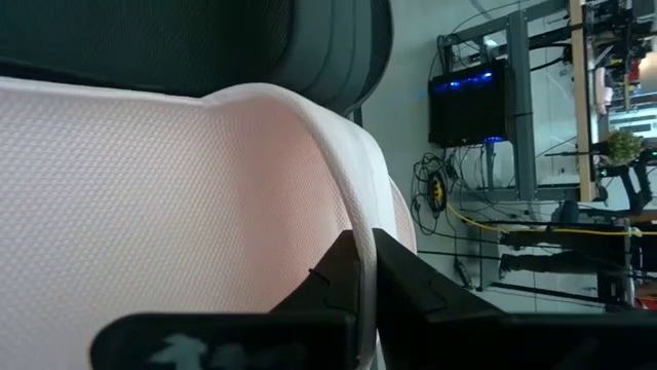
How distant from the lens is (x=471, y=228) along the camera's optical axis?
8.439ft

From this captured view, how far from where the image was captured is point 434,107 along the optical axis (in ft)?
7.154

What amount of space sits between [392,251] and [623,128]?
239.7 cm

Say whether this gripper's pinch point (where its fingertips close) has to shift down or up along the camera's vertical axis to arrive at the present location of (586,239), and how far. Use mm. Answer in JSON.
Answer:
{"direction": "down", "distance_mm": 319}

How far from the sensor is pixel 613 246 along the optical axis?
1999 mm

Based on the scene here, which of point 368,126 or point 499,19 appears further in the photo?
point 499,19

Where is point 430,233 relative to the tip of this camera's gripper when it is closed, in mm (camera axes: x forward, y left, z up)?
(2008, -633, -277)

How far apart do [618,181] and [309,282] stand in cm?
274.3

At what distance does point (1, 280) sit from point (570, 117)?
2610mm

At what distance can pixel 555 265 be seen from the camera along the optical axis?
90.96 inches

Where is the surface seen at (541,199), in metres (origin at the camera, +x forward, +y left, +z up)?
(2.114, -1.358, -0.080)

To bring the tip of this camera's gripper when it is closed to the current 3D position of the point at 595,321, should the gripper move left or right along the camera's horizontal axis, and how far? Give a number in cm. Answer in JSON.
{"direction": "right", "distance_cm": 1.8}

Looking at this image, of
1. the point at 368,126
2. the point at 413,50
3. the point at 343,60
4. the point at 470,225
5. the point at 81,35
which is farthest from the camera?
the point at 470,225

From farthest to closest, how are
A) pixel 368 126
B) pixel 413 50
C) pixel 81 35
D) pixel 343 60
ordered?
1. pixel 413 50
2. pixel 368 126
3. pixel 343 60
4. pixel 81 35

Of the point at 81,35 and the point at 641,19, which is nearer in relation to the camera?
the point at 81,35

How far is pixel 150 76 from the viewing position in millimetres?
109

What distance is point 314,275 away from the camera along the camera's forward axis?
7.3cm

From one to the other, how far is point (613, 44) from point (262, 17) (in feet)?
9.307

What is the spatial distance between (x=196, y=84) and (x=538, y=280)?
3.185 metres

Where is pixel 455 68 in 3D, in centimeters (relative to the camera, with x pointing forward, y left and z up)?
(241.9, -91.9, 87.1)

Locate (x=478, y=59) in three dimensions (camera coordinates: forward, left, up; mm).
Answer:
(2374, -1073, 922)

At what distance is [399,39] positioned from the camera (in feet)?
6.432

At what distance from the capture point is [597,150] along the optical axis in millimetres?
1871

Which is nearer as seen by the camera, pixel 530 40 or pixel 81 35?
pixel 81 35

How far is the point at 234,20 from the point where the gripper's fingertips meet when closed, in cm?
9.4

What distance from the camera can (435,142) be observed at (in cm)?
219.7
